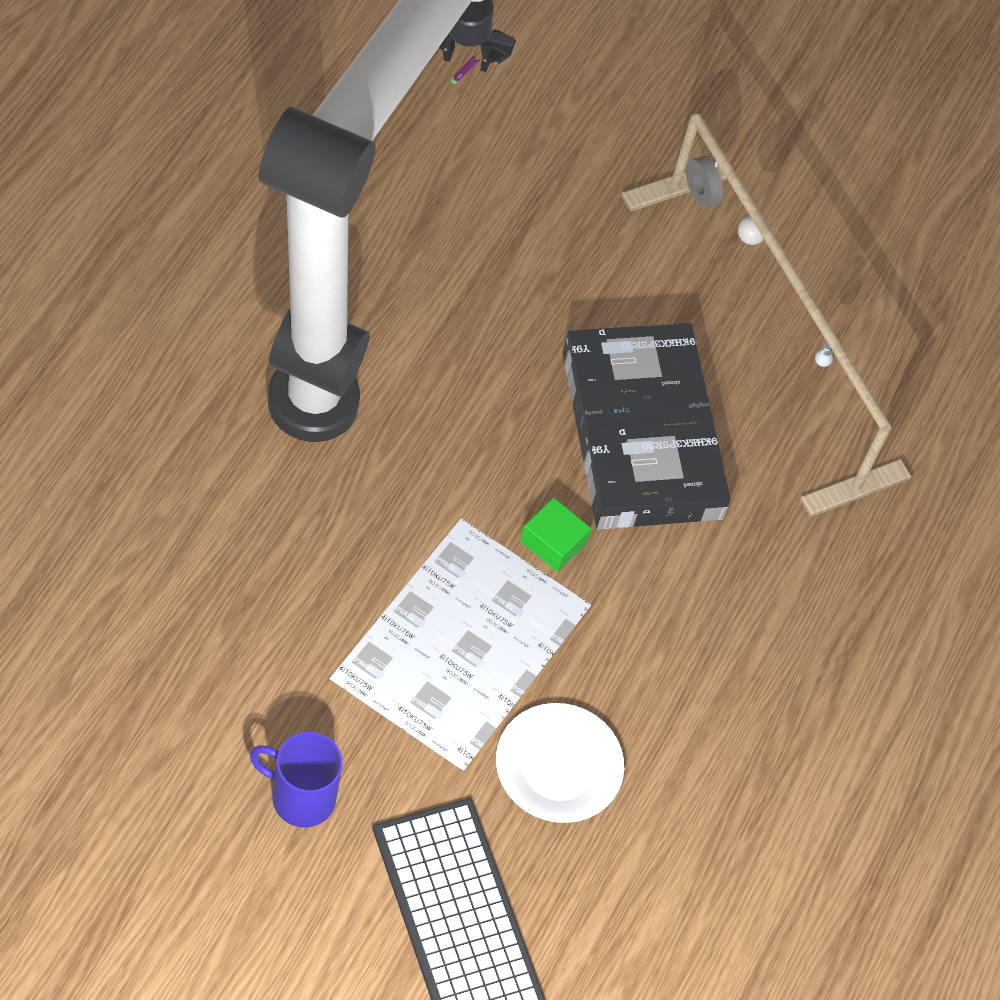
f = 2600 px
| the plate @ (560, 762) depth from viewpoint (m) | 3.30 |
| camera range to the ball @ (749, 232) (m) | 3.56 |
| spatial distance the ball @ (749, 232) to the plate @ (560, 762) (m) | 0.79 |
